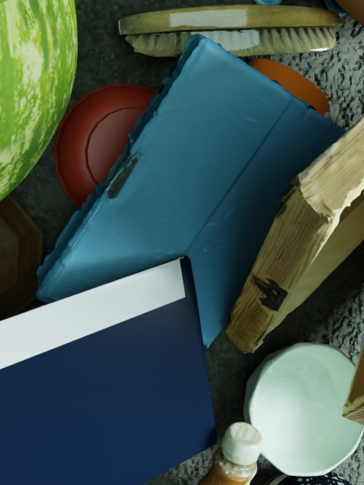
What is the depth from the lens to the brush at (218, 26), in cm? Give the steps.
Opposite edges: (118, 30), (334, 30)
Physical span parallel to the image plane ~ 18.4 cm
Apparent span = 334 - 118 = 216 px
Focal length ~ 700 px
Depth = focal length * physical span / apparent span = 700 * 18.4 / 216 = 59.6 cm
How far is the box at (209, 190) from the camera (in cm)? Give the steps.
Opposite edges: (207, 38), (43, 301)
Physical span parallel to the image plane ~ 24.3 cm
Apparent span = sqrt((207 - 43)**2 + (301 - 38)**2) = 310 px
Depth = focal length * physical span / apparent span = 700 * 24.3 / 310 = 54.9 cm
